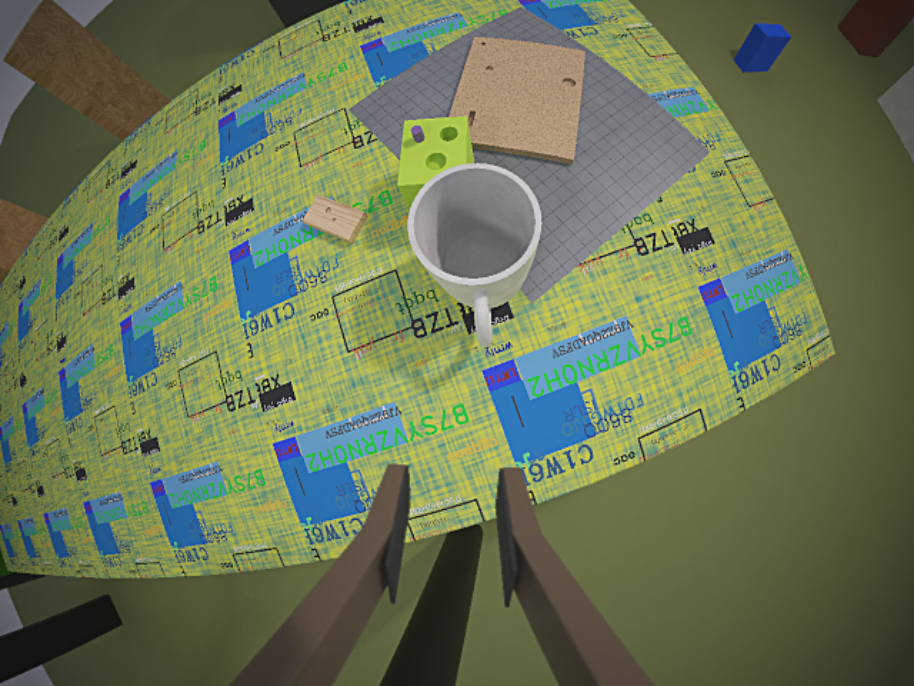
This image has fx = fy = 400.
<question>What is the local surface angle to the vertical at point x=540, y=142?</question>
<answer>approximately 90°</answer>
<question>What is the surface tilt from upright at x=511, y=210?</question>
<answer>approximately 3°</answer>
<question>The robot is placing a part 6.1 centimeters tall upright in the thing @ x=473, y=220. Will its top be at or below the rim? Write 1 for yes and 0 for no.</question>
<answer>1</answer>
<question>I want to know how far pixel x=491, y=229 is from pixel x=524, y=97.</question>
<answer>approximately 16.7 centimeters</answer>
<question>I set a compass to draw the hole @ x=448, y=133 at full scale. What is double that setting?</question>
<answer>approximately 1.6 centimeters</answer>
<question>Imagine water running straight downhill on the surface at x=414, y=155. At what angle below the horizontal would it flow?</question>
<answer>approximately 0°</answer>
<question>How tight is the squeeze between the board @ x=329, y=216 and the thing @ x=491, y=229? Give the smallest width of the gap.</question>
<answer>approximately 9.2 centimeters</answer>
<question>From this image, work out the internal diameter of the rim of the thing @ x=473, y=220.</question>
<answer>approximately 8.2 centimeters</answer>
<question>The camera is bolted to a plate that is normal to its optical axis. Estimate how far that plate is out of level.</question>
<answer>approximately 9°</answer>
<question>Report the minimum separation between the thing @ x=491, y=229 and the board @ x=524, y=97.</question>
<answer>approximately 9.0 centimeters</answer>
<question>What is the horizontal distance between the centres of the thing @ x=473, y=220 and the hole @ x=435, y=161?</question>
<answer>approximately 8.1 centimeters</answer>
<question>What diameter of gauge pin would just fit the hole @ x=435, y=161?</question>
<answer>approximately 1.8 centimeters</answer>
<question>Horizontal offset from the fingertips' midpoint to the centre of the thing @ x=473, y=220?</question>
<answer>approximately 14.1 centimeters</answer>
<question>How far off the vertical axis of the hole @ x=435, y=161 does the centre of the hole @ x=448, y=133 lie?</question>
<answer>approximately 3.0 centimeters</answer>
